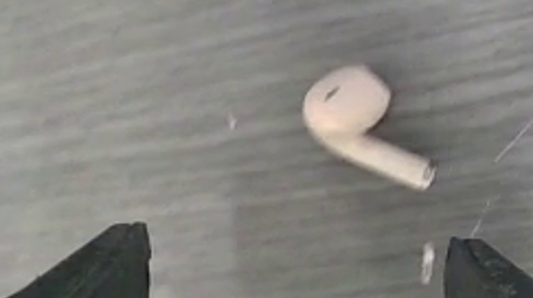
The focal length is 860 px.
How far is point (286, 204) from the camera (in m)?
0.195
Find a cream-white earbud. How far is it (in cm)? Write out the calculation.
Pixel: (347, 101)
Edge pixels: (327, 74), (392, 181)
Apparent span = √((392 − 327)² + (181 − 74)²) = 125 px
True span ≈ 2.7 cm
Distance from the camera = focal length × true span / apparent span = 860 × 2.7 / 125 = 18.6 cm
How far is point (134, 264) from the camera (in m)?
0.141
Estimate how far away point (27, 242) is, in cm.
21.3
